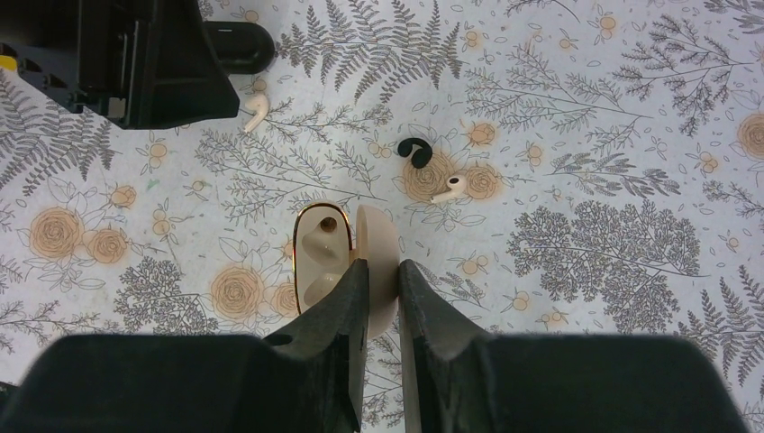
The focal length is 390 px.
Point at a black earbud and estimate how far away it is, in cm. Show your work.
Pixel: (422, 155)
Opposite edges: (403, 141), (428, 160)
Apparent size = sqrt((428 - 403)**2 + (160 - 141)**2) = 31 px
True size ~ 2.5 cm
Distance from the camera = focal length * true size / apparent size = 390 * 2.5 / 31 = 31.5 cm
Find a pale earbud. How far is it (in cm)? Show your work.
Pixel: (457, 180)
Opposite edges: (442, 201), (463, 176)
Apparent size = sqrt((463 - 442)**2 + (201 - 176)**2) = 33 px
True size ~ 2.5 cm
Distance from the camera = focal length * true size / apparent size = 390 * 2.5 / 33 = 29.5 cm
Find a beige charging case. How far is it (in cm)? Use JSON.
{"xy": [324, 256], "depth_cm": 15.5}
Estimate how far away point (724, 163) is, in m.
0.316
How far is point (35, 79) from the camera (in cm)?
17.9
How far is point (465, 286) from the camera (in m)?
0.301
